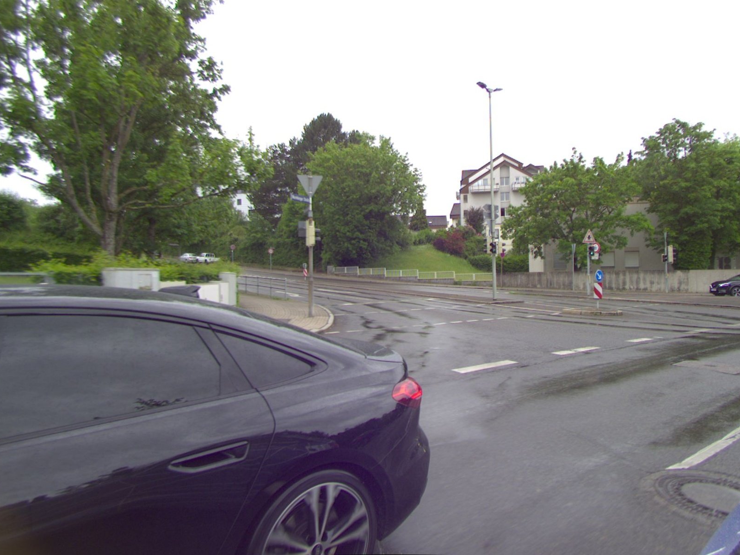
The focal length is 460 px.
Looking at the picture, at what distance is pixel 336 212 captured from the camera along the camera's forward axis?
49382 millimetres

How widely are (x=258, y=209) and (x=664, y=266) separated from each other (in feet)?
182

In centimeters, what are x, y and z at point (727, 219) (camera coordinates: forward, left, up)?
(3925, -3158, 487)

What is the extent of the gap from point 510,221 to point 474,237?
1078 inches

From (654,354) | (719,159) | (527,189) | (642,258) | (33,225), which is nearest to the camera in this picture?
(654,354)

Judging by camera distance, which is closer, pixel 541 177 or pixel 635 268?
pixel 541 177

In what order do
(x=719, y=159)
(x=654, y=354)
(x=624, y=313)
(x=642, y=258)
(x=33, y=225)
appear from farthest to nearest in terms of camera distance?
(x=642, y=258)
(x=719, y=159)
(x=33, y=225)
(x=624, y=313)
(x=654, y=354)

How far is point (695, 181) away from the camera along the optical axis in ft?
113

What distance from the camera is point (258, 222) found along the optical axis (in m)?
64.0

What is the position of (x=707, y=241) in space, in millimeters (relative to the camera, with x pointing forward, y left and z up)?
(34928, -26445, 2728)

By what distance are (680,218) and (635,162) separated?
6.23 metres

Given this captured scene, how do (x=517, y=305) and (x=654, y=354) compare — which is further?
(x=517, y=305)

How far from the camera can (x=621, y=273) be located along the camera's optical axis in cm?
3562

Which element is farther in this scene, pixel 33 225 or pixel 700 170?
pixel 700 170

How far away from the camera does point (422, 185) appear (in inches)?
2064

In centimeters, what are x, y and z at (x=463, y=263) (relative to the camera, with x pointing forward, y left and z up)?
(6077, -1251, 179)

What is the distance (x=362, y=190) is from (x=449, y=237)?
21.8 m

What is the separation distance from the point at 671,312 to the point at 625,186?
21.8 metres

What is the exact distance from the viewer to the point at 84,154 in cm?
1684

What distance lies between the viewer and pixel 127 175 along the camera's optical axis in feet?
63.8

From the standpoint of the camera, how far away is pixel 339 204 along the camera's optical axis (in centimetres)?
4932

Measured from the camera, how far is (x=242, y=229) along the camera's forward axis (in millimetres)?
73203

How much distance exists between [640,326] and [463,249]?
53539 millimetres
